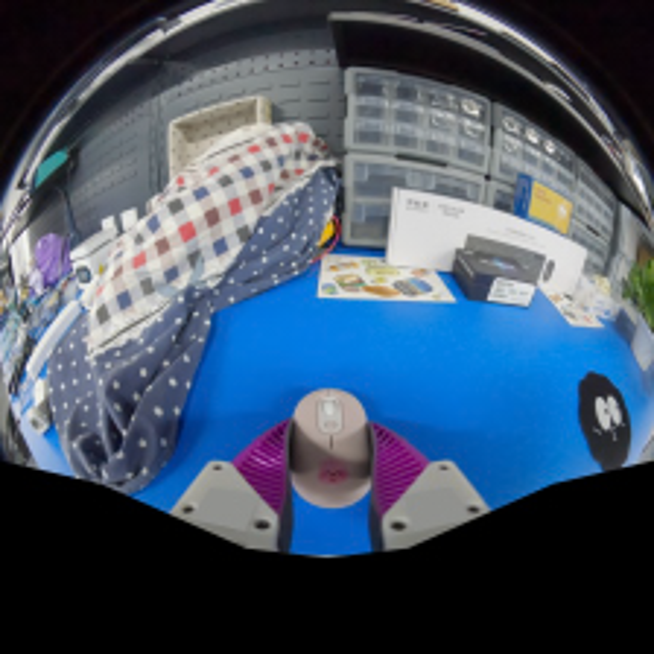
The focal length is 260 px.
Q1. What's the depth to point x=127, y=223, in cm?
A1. Approx. 62.3 centimetres

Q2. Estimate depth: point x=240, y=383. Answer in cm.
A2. Approx. 23.9 centimetres

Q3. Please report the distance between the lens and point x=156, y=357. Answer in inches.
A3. Approx. 8.5 inches

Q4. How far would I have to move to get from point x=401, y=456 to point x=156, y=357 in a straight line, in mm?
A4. Approx. 239 millimetres

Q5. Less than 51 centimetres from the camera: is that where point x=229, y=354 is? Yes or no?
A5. Yes

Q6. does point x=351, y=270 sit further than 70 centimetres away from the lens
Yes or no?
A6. No

